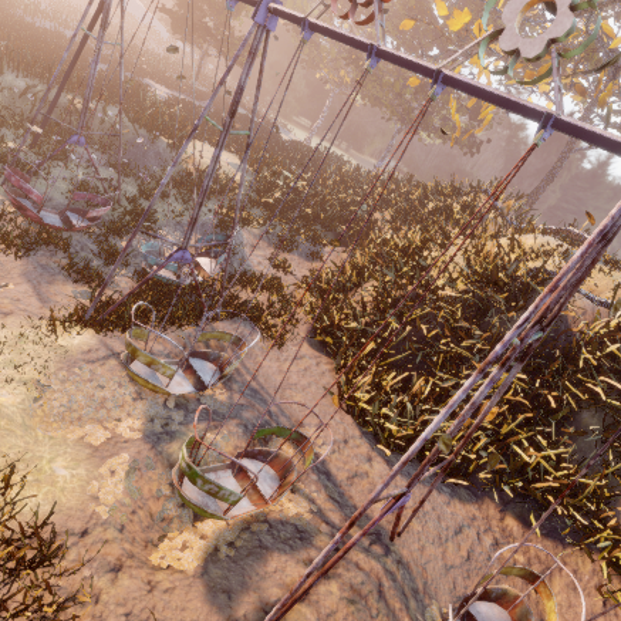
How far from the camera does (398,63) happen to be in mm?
5611

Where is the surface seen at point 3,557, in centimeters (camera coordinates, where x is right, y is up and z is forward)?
(-323, -261, 471)

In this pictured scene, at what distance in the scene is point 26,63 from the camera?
1882 centimetres

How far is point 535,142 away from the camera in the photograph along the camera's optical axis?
4565mm

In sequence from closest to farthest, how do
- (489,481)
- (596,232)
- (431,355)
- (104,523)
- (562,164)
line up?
(596,232) < (104,523) < (489,481) < (431,355) < (562,164)

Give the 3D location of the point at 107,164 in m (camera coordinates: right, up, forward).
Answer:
(-7.34, 5.26, 16.63)

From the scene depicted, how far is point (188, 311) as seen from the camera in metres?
9.96

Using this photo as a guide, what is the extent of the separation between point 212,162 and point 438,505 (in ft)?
24.8

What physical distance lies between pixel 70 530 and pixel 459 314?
9.13m

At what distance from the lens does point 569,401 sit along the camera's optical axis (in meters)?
10.5

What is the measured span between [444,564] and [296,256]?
12.2 meters

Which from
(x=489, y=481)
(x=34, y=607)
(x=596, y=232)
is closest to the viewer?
(x=596, y=232)

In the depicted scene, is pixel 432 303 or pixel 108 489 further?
pixel 432 303

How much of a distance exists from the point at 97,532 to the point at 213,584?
158cm

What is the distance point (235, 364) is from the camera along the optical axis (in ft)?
27.3

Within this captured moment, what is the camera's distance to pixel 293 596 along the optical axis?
4984mm

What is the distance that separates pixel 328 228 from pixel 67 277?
42.7 feet

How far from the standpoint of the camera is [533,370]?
35.0 feet

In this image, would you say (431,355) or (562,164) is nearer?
(431,355)

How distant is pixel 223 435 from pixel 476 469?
18.1 feet

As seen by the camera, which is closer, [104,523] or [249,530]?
[104,523]

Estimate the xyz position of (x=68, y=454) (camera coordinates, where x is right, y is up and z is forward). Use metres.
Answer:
(-3.39, -2.03, 6.34)

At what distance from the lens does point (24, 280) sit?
918cm
